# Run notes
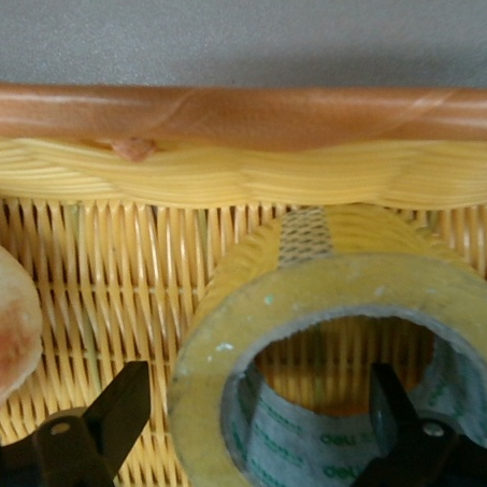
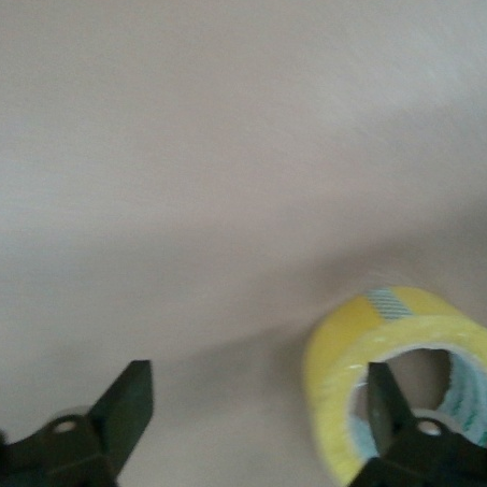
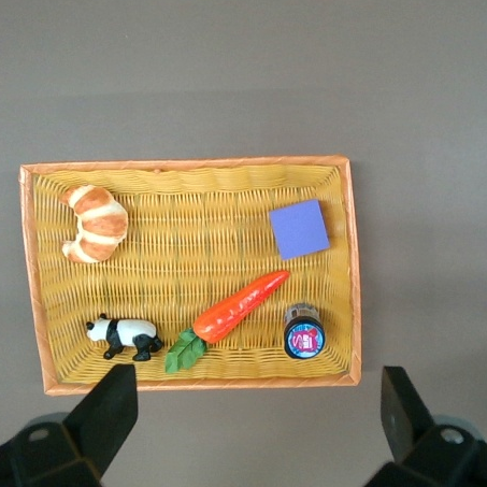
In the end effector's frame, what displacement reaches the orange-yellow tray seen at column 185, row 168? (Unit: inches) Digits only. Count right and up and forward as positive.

(-4.3, 4.4, 13.6)

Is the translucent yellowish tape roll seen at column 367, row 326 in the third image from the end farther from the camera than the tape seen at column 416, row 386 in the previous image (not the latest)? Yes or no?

no

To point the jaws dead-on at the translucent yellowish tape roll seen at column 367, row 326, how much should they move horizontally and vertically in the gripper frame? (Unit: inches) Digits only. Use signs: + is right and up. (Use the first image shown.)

(1.7, 1.0)

